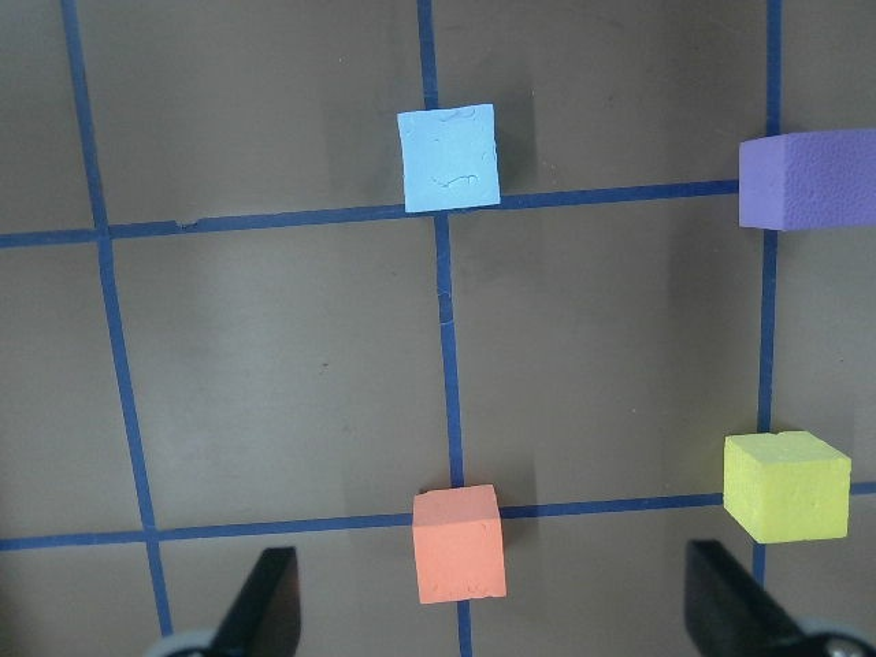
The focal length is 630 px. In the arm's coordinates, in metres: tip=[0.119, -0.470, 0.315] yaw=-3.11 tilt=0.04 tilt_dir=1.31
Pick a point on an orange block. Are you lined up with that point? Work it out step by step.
Orange block: at (457, 526)
Spot straight below the gripper: (462, 351)
Error right in the image ≈ -0.006 m
Error up in the image ≈ -0.113 m
Image right, in the arm's axes = (cos(yaw), sin(yaw)) = (cos(-3.11), sin(-3.11)) = (-1.000, -0.032)
Image up, in the arm's axes = (-sin(yaw), cos(yaw)) = (0.032, -1.000)
Move = error right × image right + error up × image up = -0.006 × (-1.000, -0.032) + (-0.113) × (0.032, -1.000) = (0.002, 0.113) m
Goal = tip + move = (0.119, -0.470) + (0.002, 0.113) = (0.121, -0.357) m
Distance to move = √(0.002² + 0.113²) = 0.113 m
Lined up (within 0.02 m)? 0.113 ≥ 0.02, so no
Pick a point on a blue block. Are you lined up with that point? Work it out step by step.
Blue block: at (448, 144)
Spot straight below the gripper: (462, 351)
Error right in the image ≈ -0.009 m
Error up in the image ≈ 0.141 m
Image right, in the arm's axes = (cos(yaw), sin(yaw)) = (cos(-3.11), sin(-3.11)) = (-1.000, -0.032)
Image up, in the arm's axes = (-sin(yaw), cos(yaw)) = (0.032, -1.000)
Move = error right × image right + error up × image up = -0.009 × (-1.000, -0.032) + 0.141 × (0.032, -1.000) = (0.014, -0.141) m
Goal = tip + move = (0.119, -0.470) + (0.014, -0.141) = (0.133, -0.611) m
Distance to move = √(0.014² + (-0.141)²) = 0.142 m
Lined up (within 0.02 m)? 0.142 ≥ 0.02, so no
